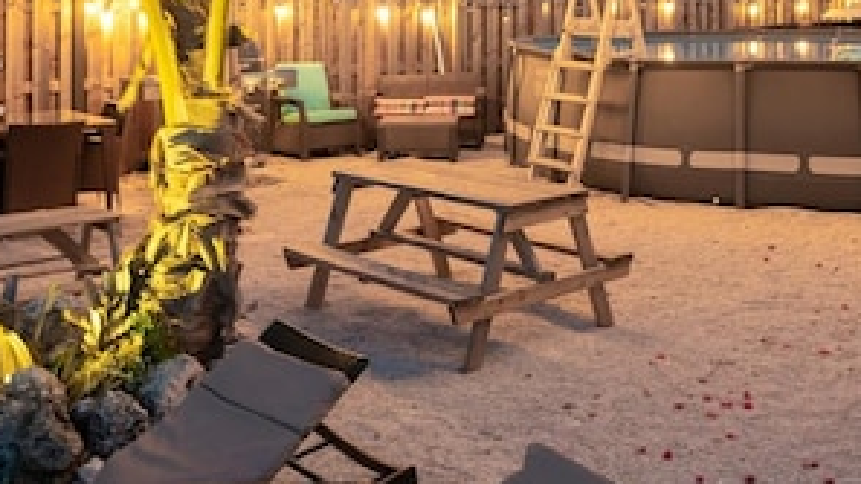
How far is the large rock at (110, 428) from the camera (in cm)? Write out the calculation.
Edges: (85, 449), (146, 410)
Actual size ≈ 30.2 cm
Size in pixels = √((146 − 85)² + (449 − 410)²) = 72 px
Focal length ≈ 1210 px
Distance = focal length × actual size / size in pixels = 1210 × 30.2 / 72 = 507.5 cm
